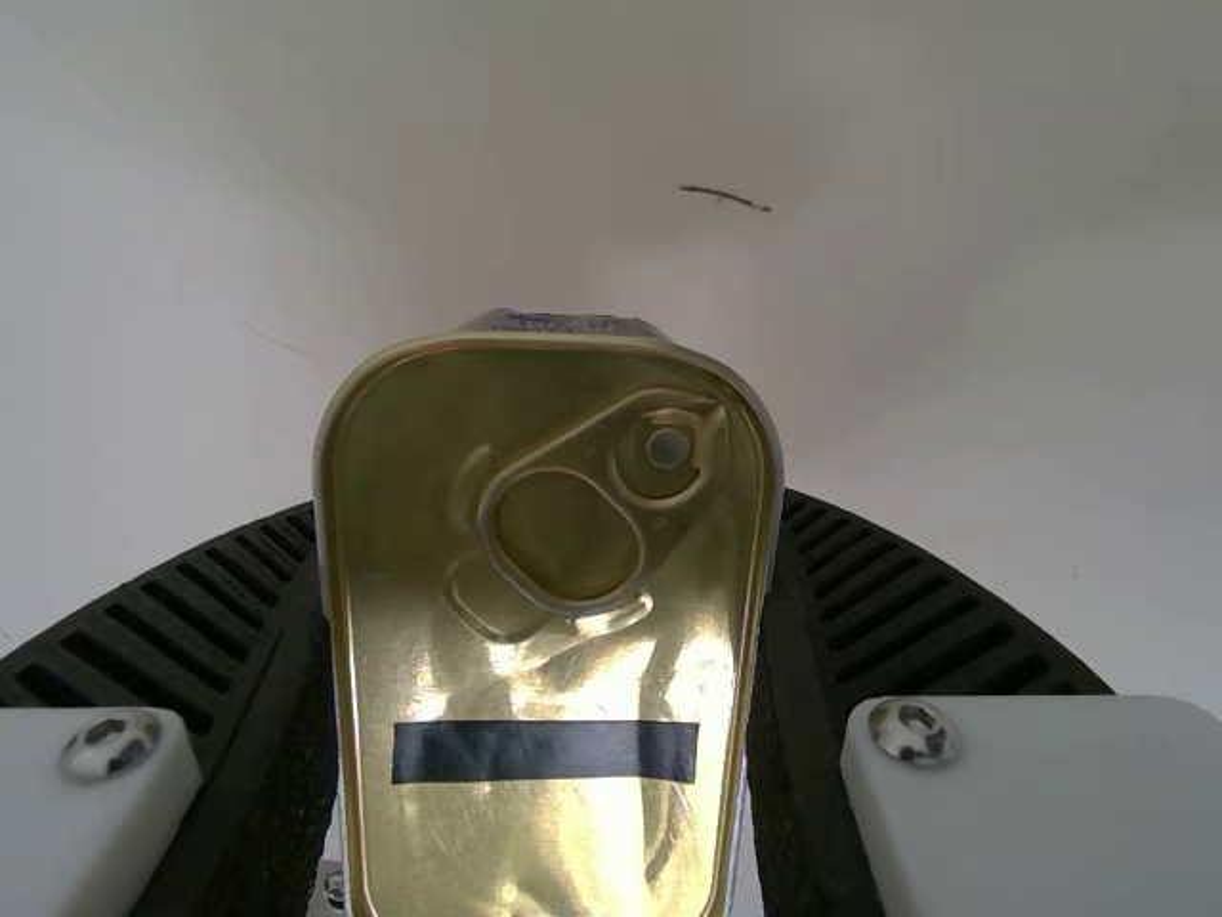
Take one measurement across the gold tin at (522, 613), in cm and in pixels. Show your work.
Physical size: about 5.1 cm
Opposite edges: (327, 613), (758, 613)
Size in the image = 758 - 327 = 431 px
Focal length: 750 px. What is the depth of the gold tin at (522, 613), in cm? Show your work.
Depth = focal length * physical size / size in the image = 750 * 5.1 / 431 = 8.9 cm
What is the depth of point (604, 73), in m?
0.179
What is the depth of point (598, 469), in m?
0.086
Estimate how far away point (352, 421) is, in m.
0.082
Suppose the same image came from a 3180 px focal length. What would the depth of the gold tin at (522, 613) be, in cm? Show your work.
Depth = focal length * physical size / size in the image = 3180 * 5.1 / 431 = 37.6 cm
